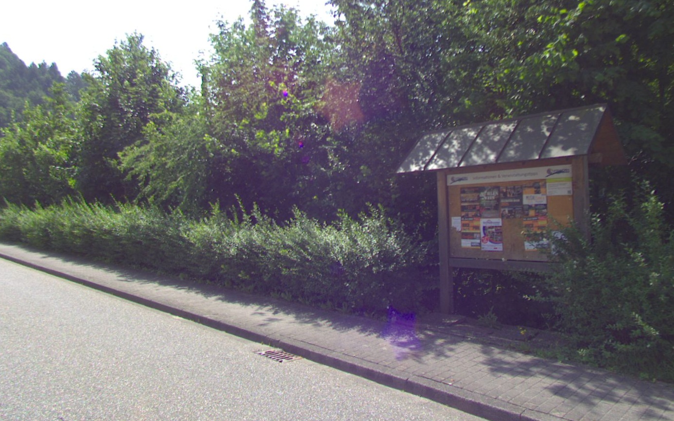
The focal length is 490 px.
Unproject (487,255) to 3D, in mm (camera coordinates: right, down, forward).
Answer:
(2028, 591, 6728)

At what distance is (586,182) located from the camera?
5.92 meters

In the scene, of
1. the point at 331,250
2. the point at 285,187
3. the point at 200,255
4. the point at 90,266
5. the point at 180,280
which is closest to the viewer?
the point at 331,250

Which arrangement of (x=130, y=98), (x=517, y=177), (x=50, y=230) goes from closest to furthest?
(x=517, y=177) < (x=50, y=230) < (x=130, y=98)

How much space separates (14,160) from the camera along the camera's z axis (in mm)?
23194

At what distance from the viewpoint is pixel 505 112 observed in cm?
757

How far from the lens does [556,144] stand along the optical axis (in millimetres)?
5690

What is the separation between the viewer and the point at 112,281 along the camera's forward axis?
10.5m

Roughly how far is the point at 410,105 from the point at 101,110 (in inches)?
638

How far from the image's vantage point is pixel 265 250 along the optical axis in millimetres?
8183

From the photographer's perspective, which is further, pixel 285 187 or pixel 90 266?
pixel 90 266

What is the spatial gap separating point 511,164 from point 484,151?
50 centimetres

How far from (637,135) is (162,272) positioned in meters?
8.94

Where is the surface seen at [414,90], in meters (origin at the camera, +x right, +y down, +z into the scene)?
(1.26, -1.93, 8.04)

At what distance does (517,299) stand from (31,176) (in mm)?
23783

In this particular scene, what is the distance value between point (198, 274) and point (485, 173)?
18.9 feet

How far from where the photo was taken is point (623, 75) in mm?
6467

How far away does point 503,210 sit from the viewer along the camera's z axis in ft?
21.5

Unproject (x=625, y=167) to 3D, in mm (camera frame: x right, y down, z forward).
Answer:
(3613, -530, 6309)

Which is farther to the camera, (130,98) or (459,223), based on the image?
(130,98)

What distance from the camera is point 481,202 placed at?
268 inches

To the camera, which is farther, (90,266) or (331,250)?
(90,266)

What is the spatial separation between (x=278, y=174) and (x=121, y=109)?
9408 mm
